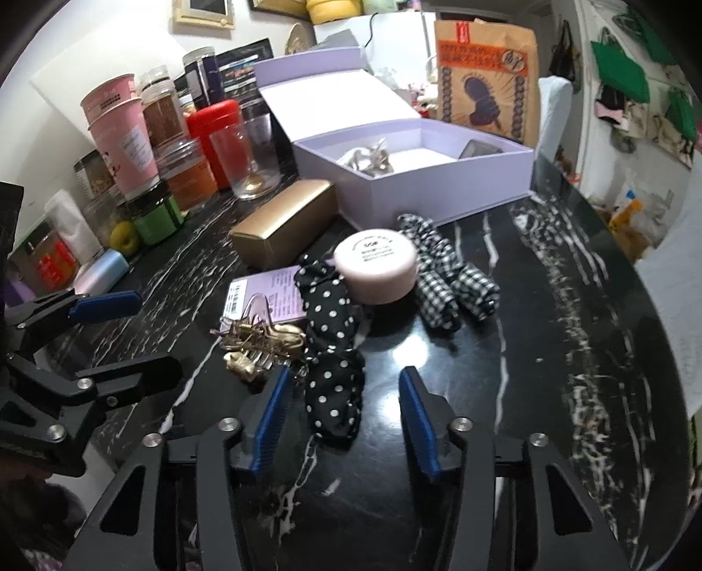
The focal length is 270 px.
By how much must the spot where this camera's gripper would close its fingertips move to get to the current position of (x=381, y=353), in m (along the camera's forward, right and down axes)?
(0.017, 0.018, -0.007)

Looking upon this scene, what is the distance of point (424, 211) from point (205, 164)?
0.330 metres

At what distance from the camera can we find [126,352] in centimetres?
17.5

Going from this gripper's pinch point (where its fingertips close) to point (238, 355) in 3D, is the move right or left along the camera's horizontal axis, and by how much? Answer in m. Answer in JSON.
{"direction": "left", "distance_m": 0.057}

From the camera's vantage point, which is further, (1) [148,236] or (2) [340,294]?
(1) [148,236]

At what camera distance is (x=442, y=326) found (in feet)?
0.477

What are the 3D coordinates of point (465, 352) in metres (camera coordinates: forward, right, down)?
(0.137, 0.066, 0.029)

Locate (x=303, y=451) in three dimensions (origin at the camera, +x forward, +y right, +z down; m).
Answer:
(0.113, -0.020, 0.072)

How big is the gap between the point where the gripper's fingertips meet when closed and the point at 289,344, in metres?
0.034

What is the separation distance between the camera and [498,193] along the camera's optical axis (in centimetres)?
23.0

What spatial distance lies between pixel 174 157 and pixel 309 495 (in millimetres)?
413

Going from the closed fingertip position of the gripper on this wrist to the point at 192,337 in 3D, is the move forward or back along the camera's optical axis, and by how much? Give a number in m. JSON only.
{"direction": "forward", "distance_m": 0.047}

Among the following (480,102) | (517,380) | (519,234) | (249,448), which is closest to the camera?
(249,448)

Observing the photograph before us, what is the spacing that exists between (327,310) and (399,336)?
1.88 inches

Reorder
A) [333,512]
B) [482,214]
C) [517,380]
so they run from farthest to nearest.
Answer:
[482,214]
[517,380]
[333,512]

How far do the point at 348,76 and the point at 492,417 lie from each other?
57.6 centimetres

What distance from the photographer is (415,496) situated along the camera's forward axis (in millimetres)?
91

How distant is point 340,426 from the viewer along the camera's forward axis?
0.106 metres

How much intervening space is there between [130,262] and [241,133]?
0.237 metres

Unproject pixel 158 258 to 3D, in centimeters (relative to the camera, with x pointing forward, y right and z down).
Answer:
(28.1, -23.7, -5.3)

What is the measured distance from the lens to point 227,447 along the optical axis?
0.066 meters

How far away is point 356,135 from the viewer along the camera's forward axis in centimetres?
34.6

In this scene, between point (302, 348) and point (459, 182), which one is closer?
point (302, 348)

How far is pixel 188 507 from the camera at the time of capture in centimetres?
9.1

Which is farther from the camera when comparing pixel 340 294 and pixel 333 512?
pixel 340 294

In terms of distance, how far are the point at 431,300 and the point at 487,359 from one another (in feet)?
0.150

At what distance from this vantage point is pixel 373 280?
0.140 meters
